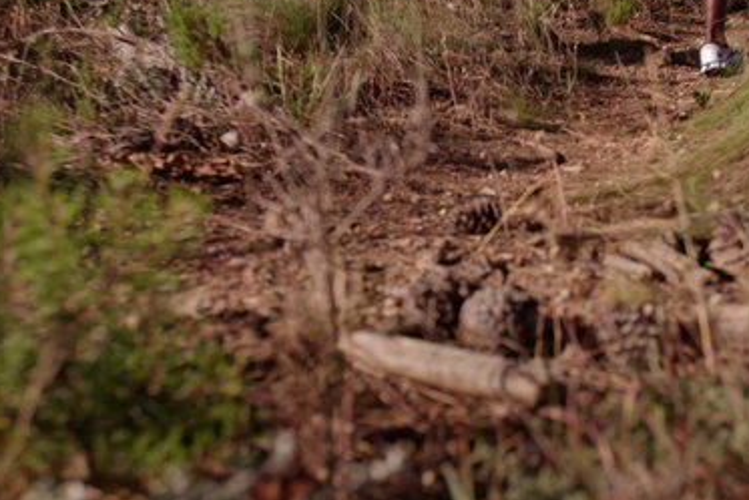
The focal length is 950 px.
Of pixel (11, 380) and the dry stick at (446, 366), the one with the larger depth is the dry stick at (446, 366).
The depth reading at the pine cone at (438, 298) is 118.9 cm.
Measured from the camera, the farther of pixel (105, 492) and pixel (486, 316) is pixel (486, 316).
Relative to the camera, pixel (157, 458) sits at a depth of 83.7 cm.
